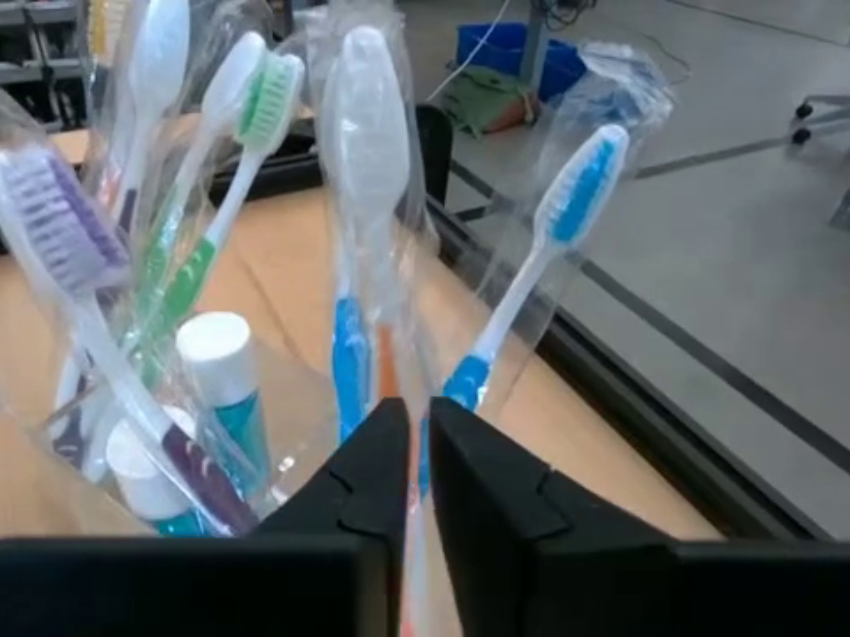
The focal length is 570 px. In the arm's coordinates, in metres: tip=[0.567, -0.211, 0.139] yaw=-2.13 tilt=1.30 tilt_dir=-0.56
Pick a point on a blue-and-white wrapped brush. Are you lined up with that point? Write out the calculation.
Blue-and-white wrapped brush: at (351, 354)
Going straight down, the gripper lands: below the image
Gap right in the image ≈ -0.013 m
Gap up in the image ≈ 0.047 m
Image right, in the arm's axes = (cos(yaw), sin(yaw)) = (cos(-2.13), sin(-2.13)) = (-0.531, -0.848)
Image up, in the arm's axes = (-sin(yaw), cos(yaw)) = (0.848, -0.531)
Move = gap right × image right + gap up × image up = -0.013 × (-0.531, -0.848) + 0.047 × (0.848, -0.531) = (0.047, -0.014) m
New position = tip + move = (0.567, -0.211) + (0.047, -0.014) = (0.614, -0.225) m
Length of the move = √(0.047² + (-0.014)²) = 0.049 m
Lined up (within 0.02 m)? 0.049 ≥ 0.02, so no
